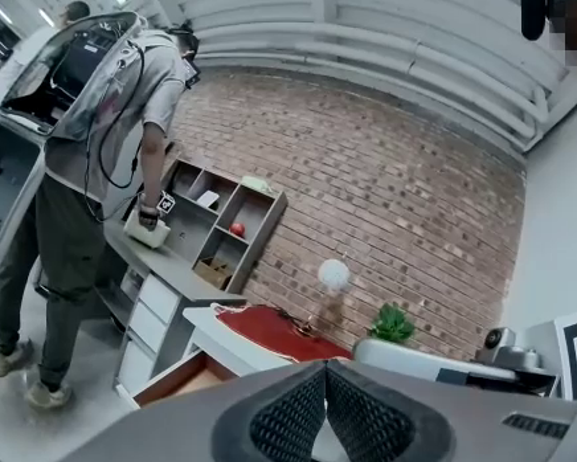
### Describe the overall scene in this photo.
The view is tilted and shows a room with a brick wall and white pipes or beams overhead. A person on the left leans over a grey desk with a compartment shelf on it, reaching for a pale object. In front are a white desk with a red cloth and an open drawer, with dark gripper jaws at the bottom edge.

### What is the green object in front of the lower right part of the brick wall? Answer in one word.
Plant

### Depth reading at the point at (x=201, y=367)? Give it in cm.
55.0 cm, roughly.

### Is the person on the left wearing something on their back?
Yes, the person on the left has a backpack-like rig with cables on their back.

